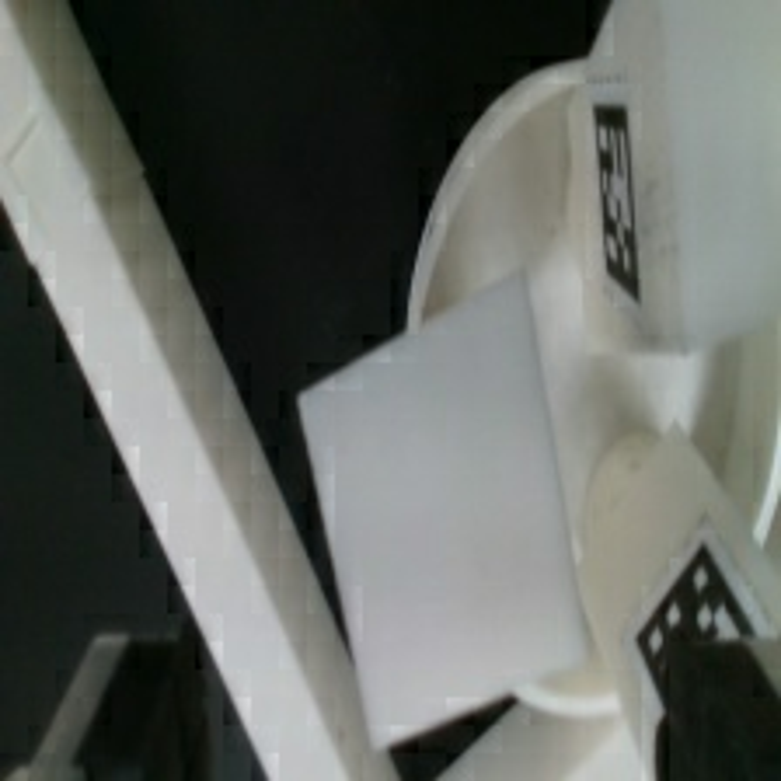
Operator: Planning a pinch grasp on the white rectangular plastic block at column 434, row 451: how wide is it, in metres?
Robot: The real width of the white rectangular plastic block at column 434, row 451 is roughly 0.035 metres.
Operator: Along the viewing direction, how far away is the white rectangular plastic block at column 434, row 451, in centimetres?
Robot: Looking through the camera, the white rectangular plastic block at column 434, row 451 is about 8.2 centimetres away.
